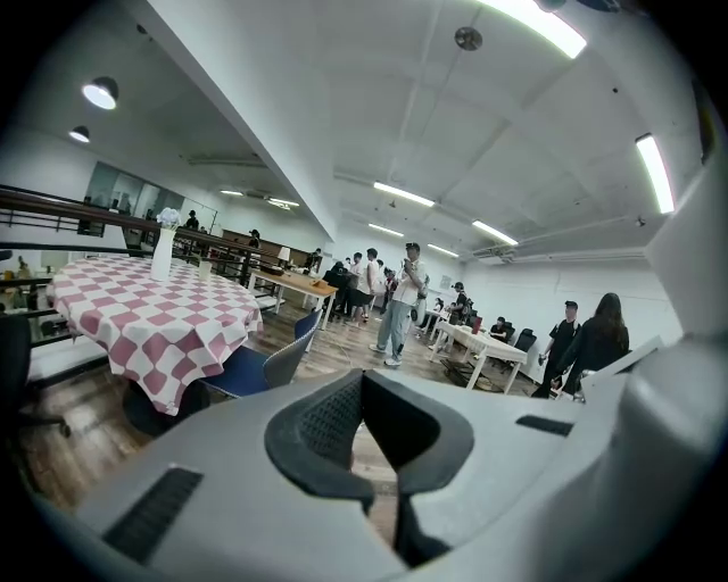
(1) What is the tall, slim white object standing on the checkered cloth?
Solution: It is a white vase with flowers in it.
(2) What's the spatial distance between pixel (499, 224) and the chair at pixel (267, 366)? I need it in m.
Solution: 5.91m or so.
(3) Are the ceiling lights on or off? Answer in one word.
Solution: On
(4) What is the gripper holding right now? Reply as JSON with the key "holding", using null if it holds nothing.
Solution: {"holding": null}
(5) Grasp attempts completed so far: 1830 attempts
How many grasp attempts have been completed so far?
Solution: So far, 1830 grasp attempts have been completed.
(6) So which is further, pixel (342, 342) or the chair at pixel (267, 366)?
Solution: Pixel (342, 342) is the more distant one.
